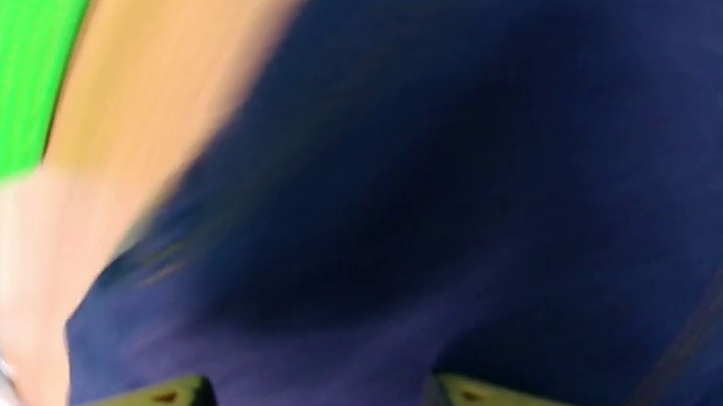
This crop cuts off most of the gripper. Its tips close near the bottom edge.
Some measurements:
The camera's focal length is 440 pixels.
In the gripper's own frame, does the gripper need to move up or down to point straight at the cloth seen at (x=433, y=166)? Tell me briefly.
Move up.
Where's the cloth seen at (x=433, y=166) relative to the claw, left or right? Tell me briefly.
Easy: right.
